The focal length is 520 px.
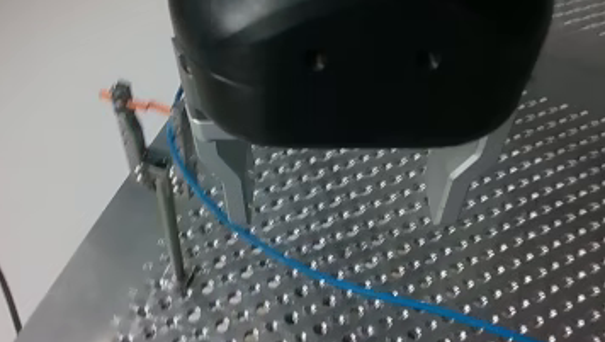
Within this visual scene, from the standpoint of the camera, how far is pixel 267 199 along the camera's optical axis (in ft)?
1.280

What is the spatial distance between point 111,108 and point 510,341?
1.168 ft

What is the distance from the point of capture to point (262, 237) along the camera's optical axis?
0.370 metres

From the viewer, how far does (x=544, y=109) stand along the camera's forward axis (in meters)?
0.486

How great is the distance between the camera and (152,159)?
25.1 centimetres

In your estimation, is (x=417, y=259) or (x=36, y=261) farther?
(x=36, y=261)

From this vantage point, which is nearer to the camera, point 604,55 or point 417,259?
point 417,259

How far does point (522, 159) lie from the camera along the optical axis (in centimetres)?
44.5

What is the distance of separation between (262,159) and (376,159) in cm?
9.4

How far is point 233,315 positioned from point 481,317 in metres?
0.169

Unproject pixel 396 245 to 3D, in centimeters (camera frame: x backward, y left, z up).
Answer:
(-38.0, -7.0, -5.5)

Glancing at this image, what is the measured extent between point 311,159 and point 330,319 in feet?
0.439

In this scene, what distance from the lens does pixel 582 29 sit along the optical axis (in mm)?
569

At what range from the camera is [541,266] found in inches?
15.10

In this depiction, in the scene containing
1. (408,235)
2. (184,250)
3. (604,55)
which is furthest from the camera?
(604,55)

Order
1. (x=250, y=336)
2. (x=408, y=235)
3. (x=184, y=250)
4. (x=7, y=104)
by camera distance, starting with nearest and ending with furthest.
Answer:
(x=250, y=336)
(x=184, y=250)
(x=408, y=235)
(x=7, y=104)

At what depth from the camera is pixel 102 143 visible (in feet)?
1.362

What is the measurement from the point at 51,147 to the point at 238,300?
0.196 metres

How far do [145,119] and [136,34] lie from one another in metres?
0.119

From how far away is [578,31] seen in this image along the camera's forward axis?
0.567 m

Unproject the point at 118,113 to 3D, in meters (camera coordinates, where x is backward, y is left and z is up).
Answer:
(-0.222, 0.079, 0.025)

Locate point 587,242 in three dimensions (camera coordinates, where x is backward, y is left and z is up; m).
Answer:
(-0.402, -0.222, -0.056)

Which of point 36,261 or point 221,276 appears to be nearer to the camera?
point 221,276
